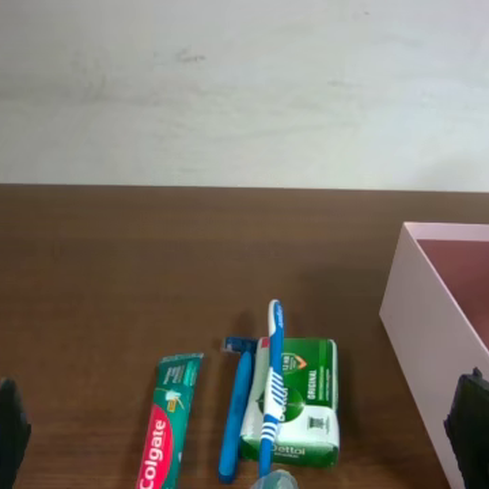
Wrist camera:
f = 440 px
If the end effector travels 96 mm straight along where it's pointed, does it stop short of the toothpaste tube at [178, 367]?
Yes
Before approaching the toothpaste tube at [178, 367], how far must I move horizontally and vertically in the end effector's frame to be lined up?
It's 44 mm left and 142 mm down in the gripper's frame.
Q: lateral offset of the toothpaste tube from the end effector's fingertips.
Something like 44 mm left.
